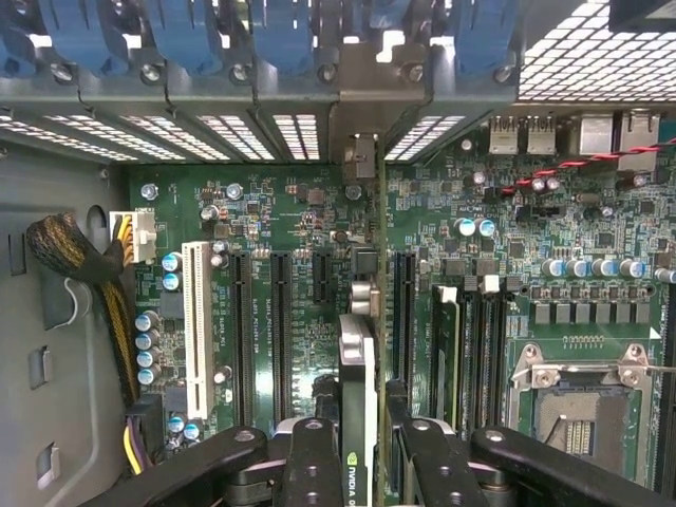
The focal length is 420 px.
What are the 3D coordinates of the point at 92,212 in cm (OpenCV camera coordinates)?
(-11.0, -2.1, 18.6)

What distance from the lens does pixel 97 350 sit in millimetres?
188

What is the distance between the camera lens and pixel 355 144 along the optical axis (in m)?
0.147

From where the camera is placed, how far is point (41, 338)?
153 mm

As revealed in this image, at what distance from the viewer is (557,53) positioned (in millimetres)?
121

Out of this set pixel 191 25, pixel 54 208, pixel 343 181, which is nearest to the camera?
pixel 191 25

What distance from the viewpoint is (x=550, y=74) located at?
13.9cm

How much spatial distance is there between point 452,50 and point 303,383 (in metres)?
0.170

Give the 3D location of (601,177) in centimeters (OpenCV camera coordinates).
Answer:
(13.4, -4.1, 20.8)

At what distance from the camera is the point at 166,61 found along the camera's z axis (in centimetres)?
9.4

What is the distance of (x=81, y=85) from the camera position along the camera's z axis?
9.5cm

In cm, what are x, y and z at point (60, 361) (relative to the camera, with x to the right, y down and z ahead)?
(-11.0, 4.1, 16.3)

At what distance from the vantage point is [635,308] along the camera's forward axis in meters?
0.210

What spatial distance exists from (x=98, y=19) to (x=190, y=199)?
12.8 centimetres

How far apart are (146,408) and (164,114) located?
14.9 cm

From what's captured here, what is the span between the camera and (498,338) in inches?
8.34

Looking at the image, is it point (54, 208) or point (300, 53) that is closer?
point (300, 53)

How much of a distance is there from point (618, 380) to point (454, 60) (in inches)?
8.10

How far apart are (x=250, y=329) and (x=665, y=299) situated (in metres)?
0.216

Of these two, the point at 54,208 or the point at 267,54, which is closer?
the point at 267,54

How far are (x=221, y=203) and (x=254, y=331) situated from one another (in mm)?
66

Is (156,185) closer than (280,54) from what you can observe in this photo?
No

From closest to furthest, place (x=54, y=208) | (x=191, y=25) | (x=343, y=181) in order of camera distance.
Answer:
(x=191, y=25) < (x=54, y=208) < (x=343, y=181)
